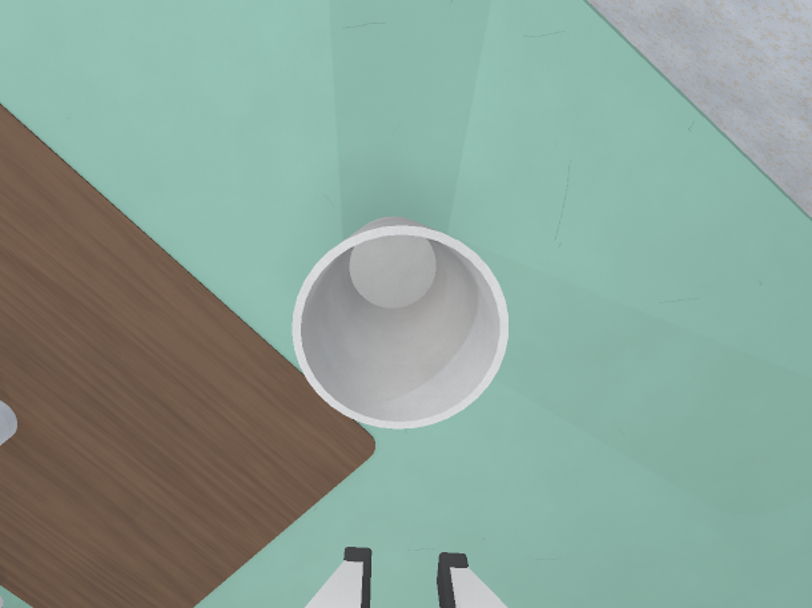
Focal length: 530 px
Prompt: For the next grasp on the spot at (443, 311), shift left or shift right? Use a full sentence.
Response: In the photo, the spot at (443, 311) is found to the right of the gripper.

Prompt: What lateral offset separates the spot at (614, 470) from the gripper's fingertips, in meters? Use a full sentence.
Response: The TCP must translate sideways to align with the spot at (614, 470), by 0.134 m to the right.

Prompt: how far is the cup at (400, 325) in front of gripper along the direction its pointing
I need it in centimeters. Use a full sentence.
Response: The fingertips would draw level with the cup at (400, 325) after a forward move of 14.1 cm.

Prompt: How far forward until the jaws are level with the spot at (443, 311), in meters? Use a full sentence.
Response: The approach-axis offset between the TCP and the spot at (443, 311) is 0.126 m.

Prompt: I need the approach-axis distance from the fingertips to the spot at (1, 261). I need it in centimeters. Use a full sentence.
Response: The fingertips would draw level with the spot at (1, 261) after a forward move of 16.4 cm.

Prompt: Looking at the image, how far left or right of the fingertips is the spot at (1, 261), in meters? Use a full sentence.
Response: Seen from the wrist camera, the spot at (1, 261) is offset from the fingertips by 0.215 m to the left.

